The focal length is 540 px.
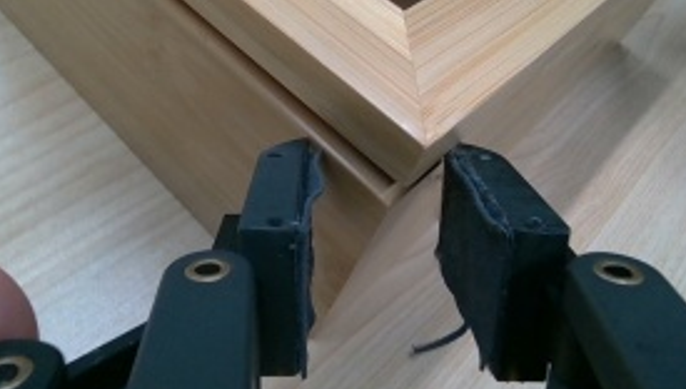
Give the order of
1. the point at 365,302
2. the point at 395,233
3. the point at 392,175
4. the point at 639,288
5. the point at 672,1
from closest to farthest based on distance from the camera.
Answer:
the point at 639,288 → the point at 392,175 → the point at 395,233 → the point at 365,302 → the point at 672,1

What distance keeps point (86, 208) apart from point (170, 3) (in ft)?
0.276

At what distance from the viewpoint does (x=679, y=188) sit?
232mm

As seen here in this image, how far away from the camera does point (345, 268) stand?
0.362 ft

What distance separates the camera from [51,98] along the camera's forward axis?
7.09 inches

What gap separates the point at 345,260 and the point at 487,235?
3.8 cm

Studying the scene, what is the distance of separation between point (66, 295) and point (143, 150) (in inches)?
1.93

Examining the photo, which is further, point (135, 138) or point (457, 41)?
point (135, 138)

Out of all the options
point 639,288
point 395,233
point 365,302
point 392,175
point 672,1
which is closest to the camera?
point 639,288

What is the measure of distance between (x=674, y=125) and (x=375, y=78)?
8.90 inches

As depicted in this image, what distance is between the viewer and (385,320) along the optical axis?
166 mm

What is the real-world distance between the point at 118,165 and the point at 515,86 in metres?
0.127

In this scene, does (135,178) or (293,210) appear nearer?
(293,210)

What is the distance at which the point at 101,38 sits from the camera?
0.145 meters

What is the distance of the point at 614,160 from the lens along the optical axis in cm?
23.2

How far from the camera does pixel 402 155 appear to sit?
8.5 centimetres

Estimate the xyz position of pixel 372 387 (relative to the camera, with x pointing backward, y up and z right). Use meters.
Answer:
(-0.154, -0.054, 0.008)

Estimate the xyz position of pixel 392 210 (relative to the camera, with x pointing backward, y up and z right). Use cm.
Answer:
(-9.5, -0.3, 0.9)

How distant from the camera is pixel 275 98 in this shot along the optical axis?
9.7cm

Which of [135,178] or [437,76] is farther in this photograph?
[135,178]

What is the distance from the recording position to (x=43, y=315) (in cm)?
14.2

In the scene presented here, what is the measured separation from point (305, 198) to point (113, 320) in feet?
0.305

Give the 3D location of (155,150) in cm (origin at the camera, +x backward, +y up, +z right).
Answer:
(-16.2, 1.3, -5.7)
